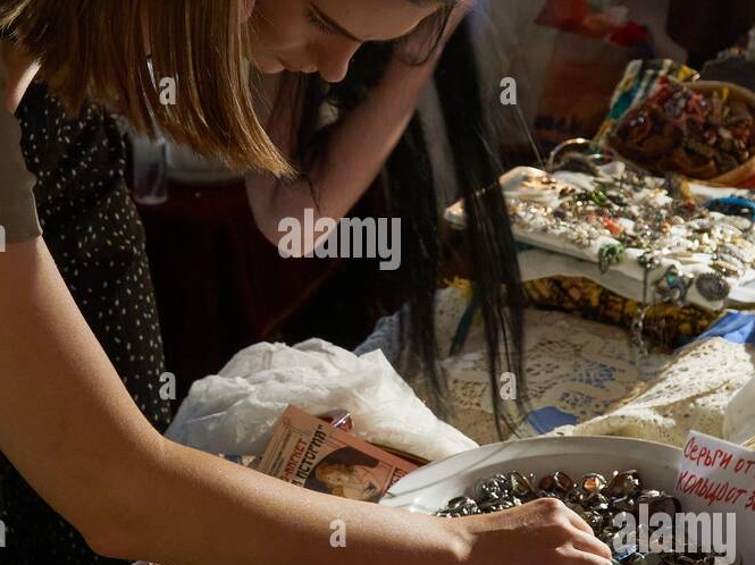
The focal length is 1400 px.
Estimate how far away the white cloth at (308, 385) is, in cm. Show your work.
Edge pixels: (169, 435), (472, 439)
True size: about 29.9 cm
Apparent size = sqrt((472 - 169)^2 + (439 - 435)^2) = 303 px
Depth = focal length * true size / apparent size = 1400 * 29.9 / 303 = 138.2 cm
